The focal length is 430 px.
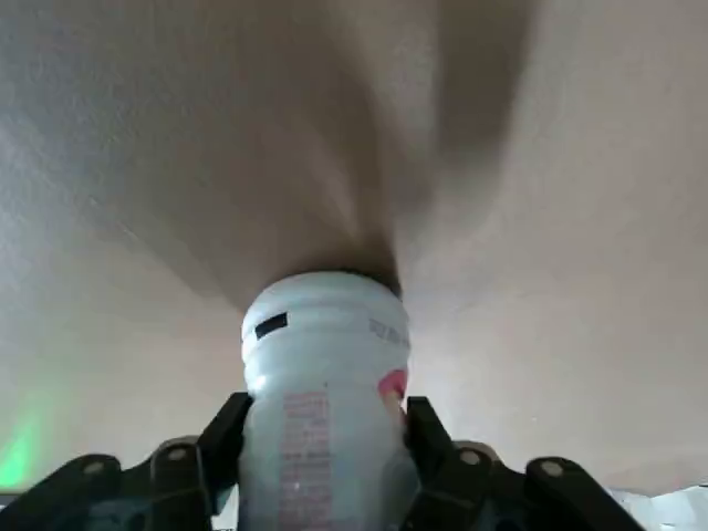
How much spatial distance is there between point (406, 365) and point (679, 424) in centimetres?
34.0

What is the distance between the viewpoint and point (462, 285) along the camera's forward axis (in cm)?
15.9

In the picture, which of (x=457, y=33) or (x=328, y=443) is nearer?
(x=457, y=33)

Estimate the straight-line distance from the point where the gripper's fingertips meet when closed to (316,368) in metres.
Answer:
0.043

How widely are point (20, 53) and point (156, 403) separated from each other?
0.687 feet

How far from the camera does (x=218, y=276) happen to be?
14.6 centimetres

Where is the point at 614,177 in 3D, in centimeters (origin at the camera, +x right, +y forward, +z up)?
(7.1, 11.7, 2.6)

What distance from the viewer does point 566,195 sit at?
122 millimetres

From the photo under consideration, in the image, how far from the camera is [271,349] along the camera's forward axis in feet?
0.423

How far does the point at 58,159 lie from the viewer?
0.103 metres

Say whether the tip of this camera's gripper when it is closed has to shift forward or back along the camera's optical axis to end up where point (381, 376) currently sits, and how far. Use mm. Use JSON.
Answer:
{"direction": "back", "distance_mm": 31}

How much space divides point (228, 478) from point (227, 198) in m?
0.079

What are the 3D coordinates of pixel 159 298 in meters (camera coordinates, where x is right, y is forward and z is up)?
(-0.071, 0.155, -0.010)

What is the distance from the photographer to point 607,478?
1.960 ft

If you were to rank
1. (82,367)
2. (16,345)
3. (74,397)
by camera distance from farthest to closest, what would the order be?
(74,397) → (82,367) → (16,345)

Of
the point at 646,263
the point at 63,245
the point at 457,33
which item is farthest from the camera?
the point at 646,263

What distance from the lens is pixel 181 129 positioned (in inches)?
3.87

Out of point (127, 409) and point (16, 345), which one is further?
point (127, 409)

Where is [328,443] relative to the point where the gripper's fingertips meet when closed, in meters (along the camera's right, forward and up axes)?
(0.001, -0.050, 0.008)

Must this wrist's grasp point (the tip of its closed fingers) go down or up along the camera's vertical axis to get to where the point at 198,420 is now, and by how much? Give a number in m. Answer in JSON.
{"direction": "down", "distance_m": 0.047}

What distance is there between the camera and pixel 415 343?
197 millimetres

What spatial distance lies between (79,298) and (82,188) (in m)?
0.059

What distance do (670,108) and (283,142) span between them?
9.1cm

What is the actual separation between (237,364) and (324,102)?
0.486ft

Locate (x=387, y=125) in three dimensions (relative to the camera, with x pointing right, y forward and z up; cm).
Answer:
(0.7, 10.0, 3.4)

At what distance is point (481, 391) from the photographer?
0.838 ft

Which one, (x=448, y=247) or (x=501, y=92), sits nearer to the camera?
(x=501, y=92)
